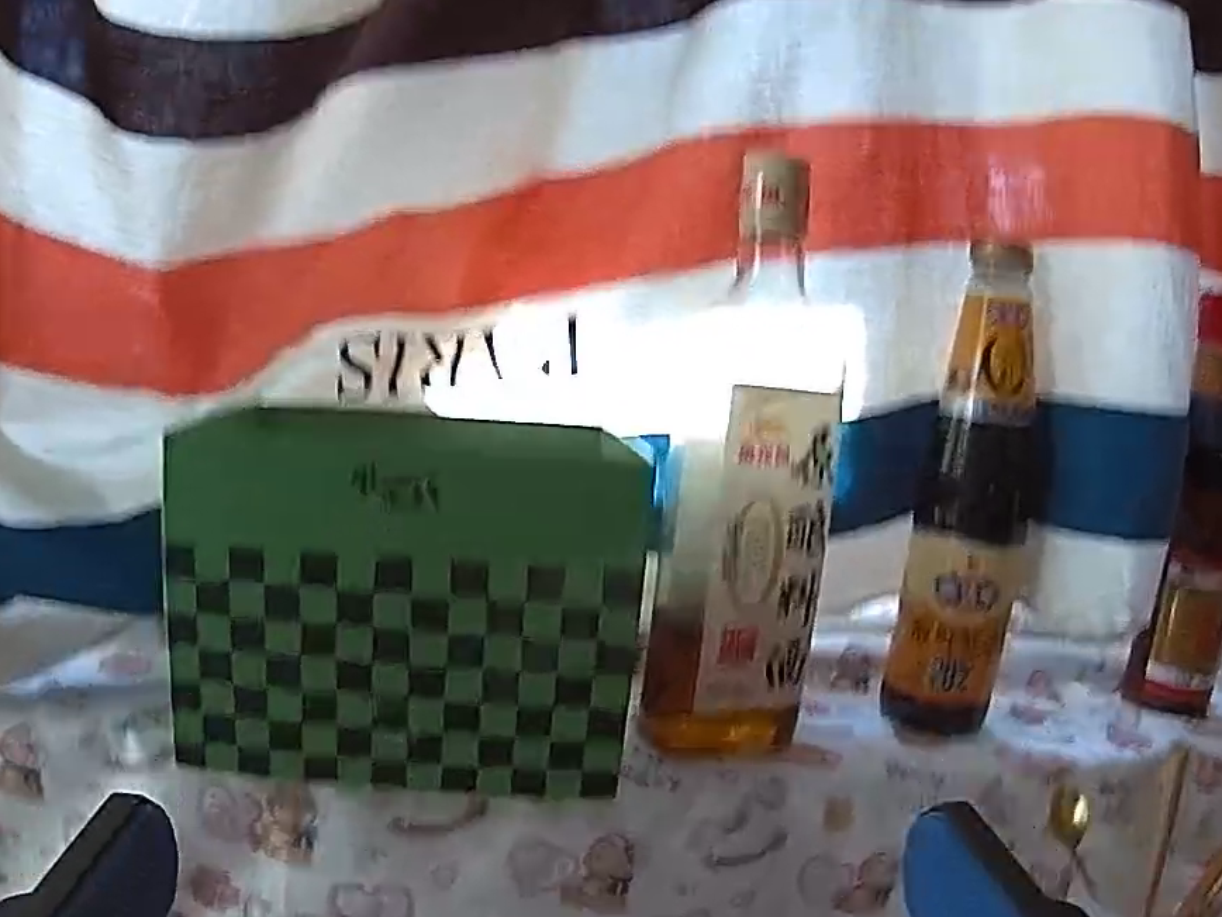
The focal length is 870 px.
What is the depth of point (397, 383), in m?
0.411
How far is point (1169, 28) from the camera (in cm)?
27.7
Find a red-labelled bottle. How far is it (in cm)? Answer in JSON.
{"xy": [1183, 644], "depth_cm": 40.3}
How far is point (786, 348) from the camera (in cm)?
33.3
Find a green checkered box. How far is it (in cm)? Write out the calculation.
Pixel: (393, 599)
Endpoints: (165, 585), (640, 616)
Size in the image = √((640 − 165)² + (616 − 585)²) = 476 px
Actual size ≈ 17.3 cm
Distance = focal length × actual size / size in the image = 870 × 17.3 / 476 = 31.6 cm
